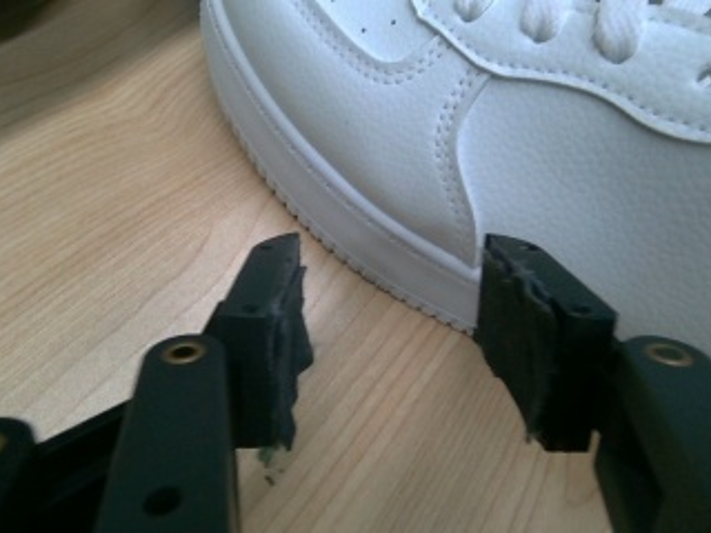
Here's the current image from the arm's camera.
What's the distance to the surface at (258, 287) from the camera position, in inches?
3
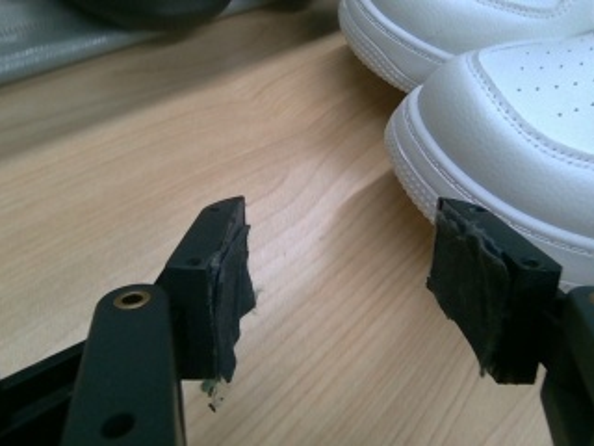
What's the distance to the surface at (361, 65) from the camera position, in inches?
10
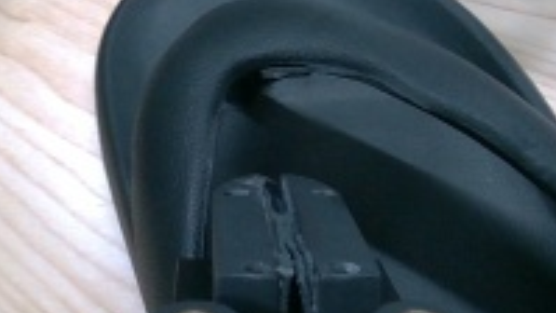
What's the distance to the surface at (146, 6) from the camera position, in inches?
8
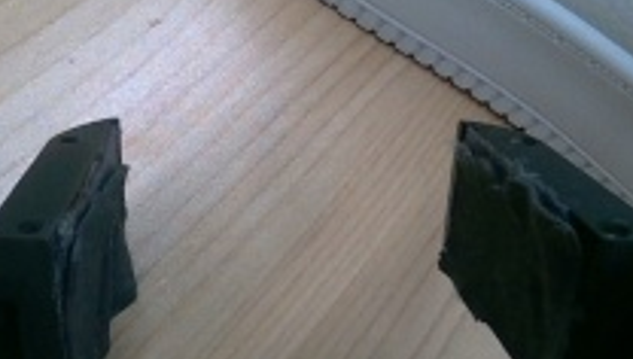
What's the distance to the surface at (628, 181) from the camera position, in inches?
6
